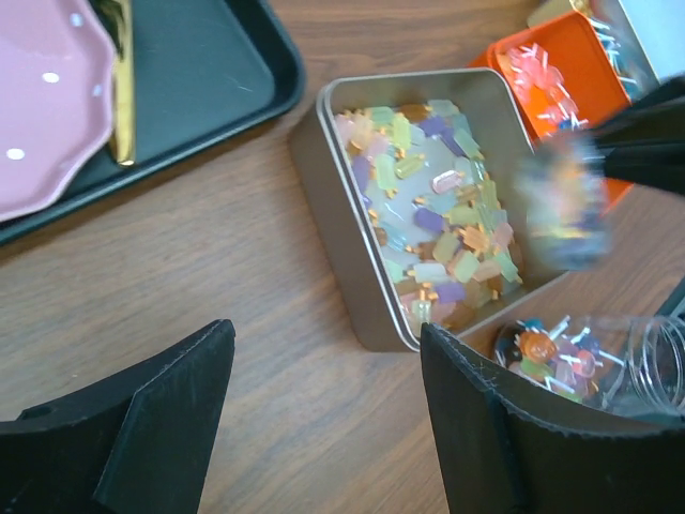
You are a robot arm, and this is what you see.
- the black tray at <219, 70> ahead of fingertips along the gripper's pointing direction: 208 mm
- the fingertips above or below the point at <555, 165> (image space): Below
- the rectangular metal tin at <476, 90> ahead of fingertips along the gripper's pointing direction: 273 mm
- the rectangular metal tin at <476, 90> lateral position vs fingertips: Right: 122 mm
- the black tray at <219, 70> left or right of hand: Left
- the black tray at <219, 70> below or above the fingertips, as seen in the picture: Above
